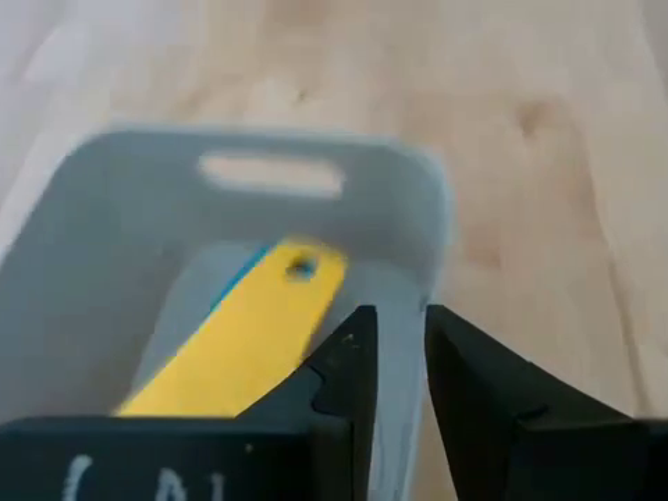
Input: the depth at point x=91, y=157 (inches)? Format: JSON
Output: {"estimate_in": 6.7}
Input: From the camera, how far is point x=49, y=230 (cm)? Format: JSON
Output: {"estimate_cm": 16.0}
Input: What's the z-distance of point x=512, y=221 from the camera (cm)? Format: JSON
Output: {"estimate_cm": 20.2}
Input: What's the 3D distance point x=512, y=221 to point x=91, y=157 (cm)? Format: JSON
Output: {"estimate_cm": 17.5}
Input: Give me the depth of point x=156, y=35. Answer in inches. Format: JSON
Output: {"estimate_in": 12.5}
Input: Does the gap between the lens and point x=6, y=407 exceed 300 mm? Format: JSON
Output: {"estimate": false}
